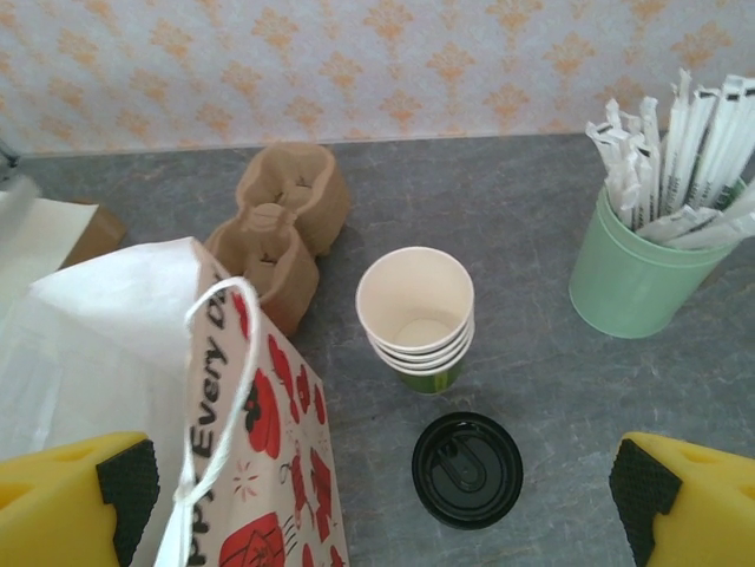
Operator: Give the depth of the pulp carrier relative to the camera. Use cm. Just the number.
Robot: 47.3
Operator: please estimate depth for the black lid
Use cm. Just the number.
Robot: 39.1
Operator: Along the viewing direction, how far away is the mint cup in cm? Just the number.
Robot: 38.4
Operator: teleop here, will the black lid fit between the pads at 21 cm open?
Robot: Yep
